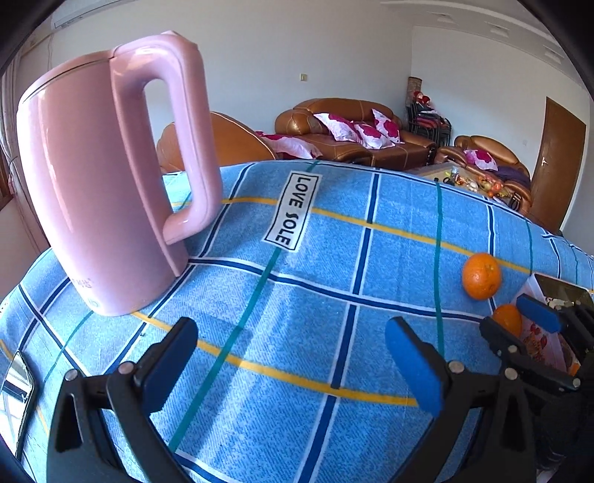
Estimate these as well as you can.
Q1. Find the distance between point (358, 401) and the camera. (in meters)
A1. That's 0.116 meters.

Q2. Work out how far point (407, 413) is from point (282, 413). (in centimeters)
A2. They're about 8.1 centimeters apart.

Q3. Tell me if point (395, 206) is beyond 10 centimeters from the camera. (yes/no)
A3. Yes

